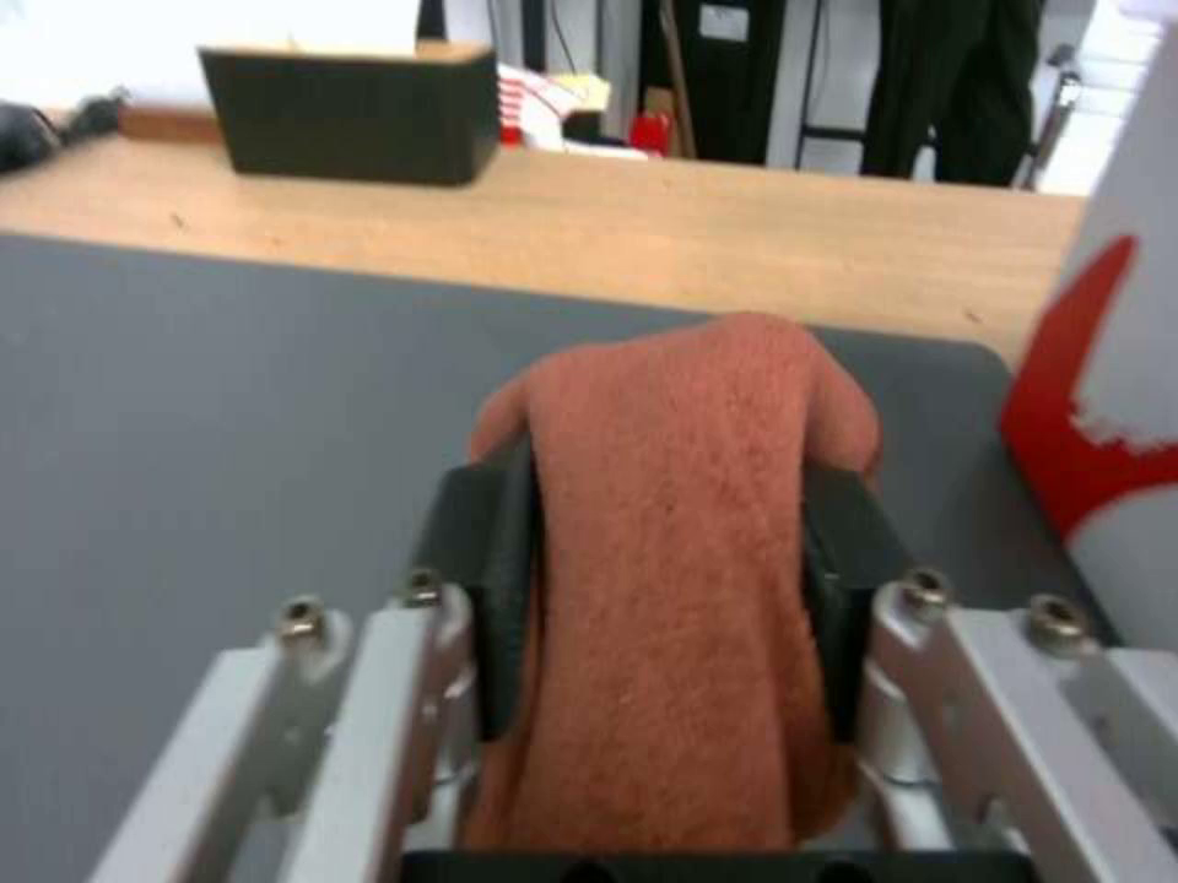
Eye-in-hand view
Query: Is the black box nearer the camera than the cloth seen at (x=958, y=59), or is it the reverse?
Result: The black box.
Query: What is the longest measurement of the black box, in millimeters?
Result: 245 mm.
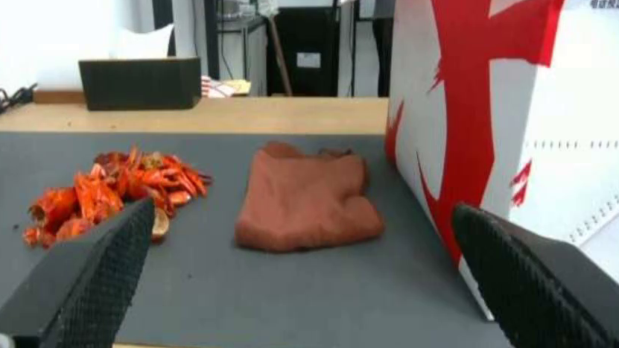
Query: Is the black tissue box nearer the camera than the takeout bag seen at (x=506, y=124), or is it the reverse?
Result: The takeout bag.
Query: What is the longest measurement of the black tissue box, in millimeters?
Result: 241 mm.
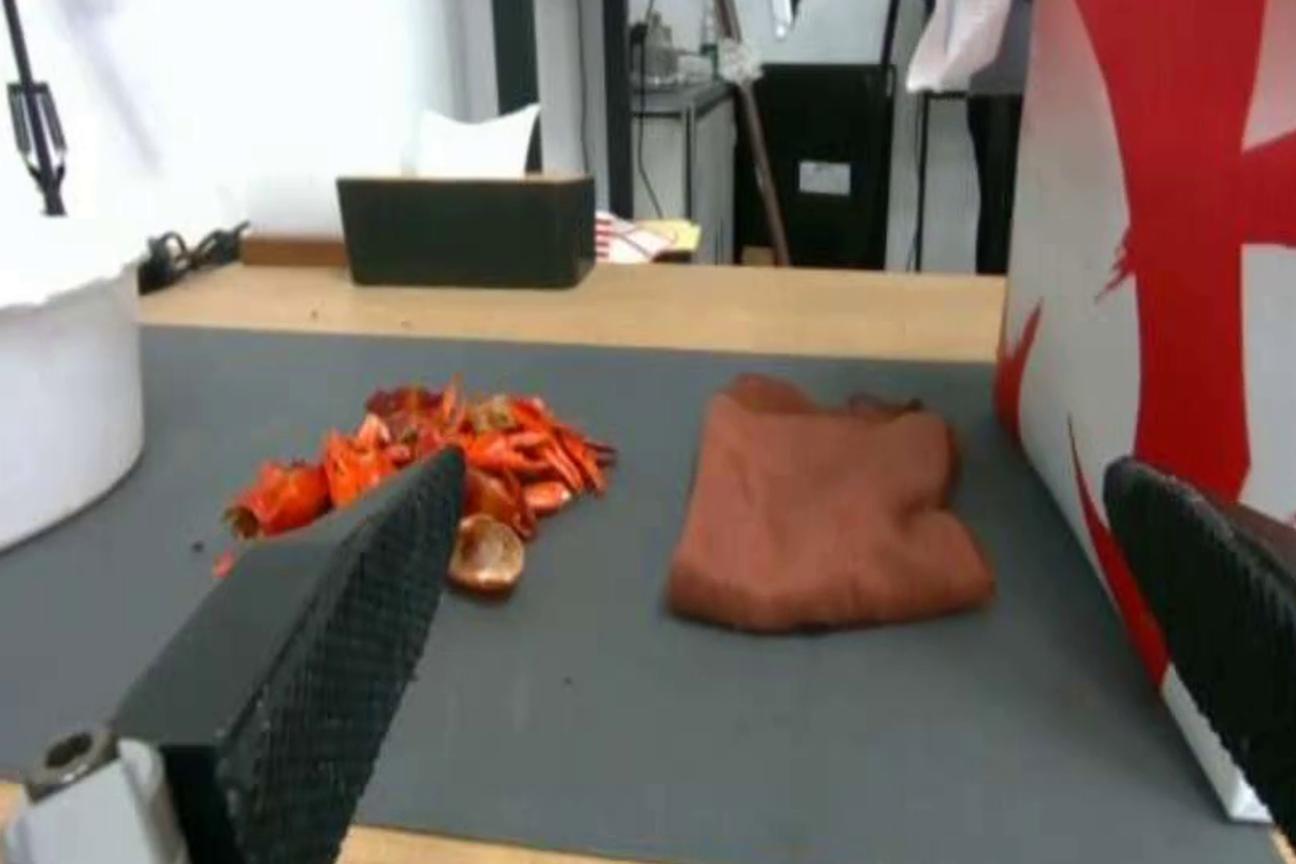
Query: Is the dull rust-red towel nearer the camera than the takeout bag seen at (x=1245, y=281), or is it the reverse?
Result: The takeout bag.
